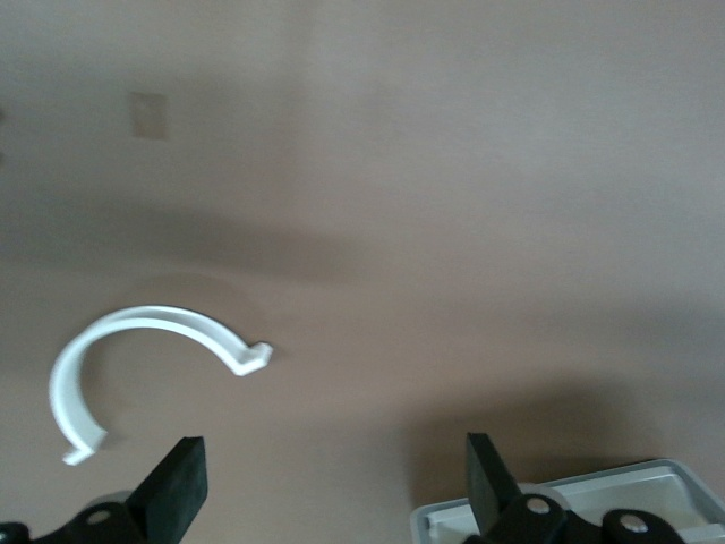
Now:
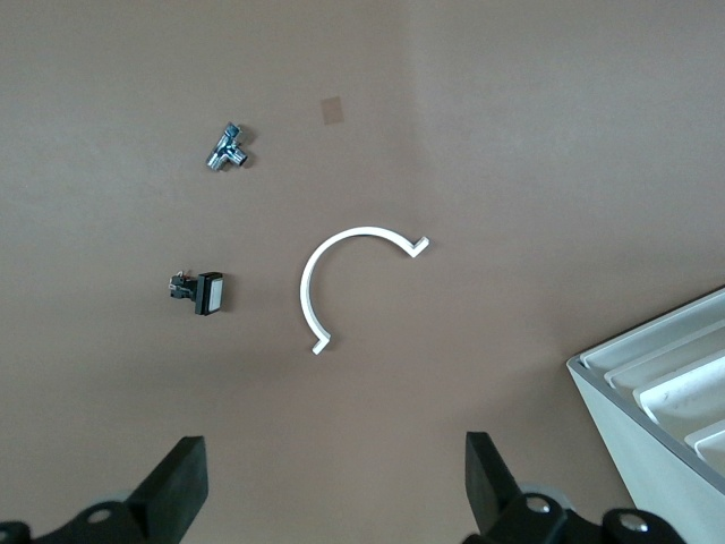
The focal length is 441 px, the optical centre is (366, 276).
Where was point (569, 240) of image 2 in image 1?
[462, 385]
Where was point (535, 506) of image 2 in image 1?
on the gripper
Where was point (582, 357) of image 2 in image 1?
[433, 515]
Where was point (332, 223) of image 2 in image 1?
[126, 291]
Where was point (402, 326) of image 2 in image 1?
[213, 440]
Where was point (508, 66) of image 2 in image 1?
[455, 132]
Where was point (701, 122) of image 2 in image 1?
[672, 287]
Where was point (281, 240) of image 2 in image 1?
[37, 295]
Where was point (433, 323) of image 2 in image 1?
[257, 443]
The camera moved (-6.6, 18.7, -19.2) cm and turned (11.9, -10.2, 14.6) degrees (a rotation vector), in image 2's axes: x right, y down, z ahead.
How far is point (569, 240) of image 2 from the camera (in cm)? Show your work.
In image 1: (462, 385)
Lens distortion: small
With the camera's turn undone = (462, 385) rotated by (-11.9, 10.2, -14.6) degrees = (600, 456)
Parallax in y = 456 − 240 = 216 px
Pixels from centre = 456 − 276 = 180 px
Depth = (focal length × move down − pixels from centre × move ahead) ÷ parallax = (441 × 18.7 − 180 × (-19.2)) ÷ 216 = (8246.7 − (-3456)) ÷ 216 = 11702.7 ÷ 216 = 54.2 cm
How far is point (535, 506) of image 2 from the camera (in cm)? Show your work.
In image 1: it moves with the camera, so can't triangulate
Estimated depth ≈ 10.3 cm
